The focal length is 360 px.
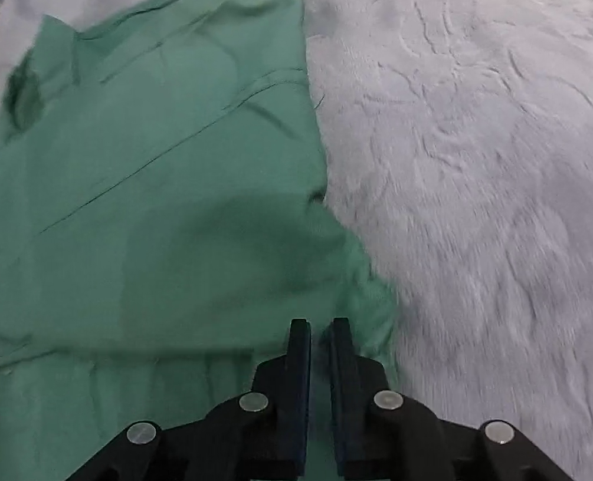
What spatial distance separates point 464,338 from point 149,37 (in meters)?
0.247

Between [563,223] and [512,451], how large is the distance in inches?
3.54

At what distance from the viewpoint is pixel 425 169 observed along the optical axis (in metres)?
0.135

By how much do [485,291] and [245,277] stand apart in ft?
0.305

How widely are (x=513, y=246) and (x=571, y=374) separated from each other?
0.177 ft

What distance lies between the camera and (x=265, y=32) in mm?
167

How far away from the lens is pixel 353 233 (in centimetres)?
13.9

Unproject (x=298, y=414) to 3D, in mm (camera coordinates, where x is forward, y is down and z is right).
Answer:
(77, 40, 0)

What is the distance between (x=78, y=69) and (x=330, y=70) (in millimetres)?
212

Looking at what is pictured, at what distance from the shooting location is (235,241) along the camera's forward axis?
148 millimetres

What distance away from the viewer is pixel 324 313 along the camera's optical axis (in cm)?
13.3

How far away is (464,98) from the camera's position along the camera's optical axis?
5.23 inches

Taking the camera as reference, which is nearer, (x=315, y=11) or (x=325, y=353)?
(x=325, y=353)

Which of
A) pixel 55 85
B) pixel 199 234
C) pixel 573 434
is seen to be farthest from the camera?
pixel 55 85

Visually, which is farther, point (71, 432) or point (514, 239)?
point (71, 432)

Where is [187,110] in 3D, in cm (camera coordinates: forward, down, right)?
(17.3, -6.7, -5.7)

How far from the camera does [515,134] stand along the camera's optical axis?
0.121m

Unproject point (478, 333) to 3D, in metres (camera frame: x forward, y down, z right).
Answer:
(0.114, 0.033, 0.064)

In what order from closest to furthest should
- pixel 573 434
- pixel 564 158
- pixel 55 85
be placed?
pixel 573 434
pixel 564 158
pixel 55 85

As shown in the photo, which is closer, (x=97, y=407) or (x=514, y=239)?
(x=514, y=239)

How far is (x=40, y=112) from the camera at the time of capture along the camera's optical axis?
244mm

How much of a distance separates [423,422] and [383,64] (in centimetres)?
14.9

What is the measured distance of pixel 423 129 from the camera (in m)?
0.138
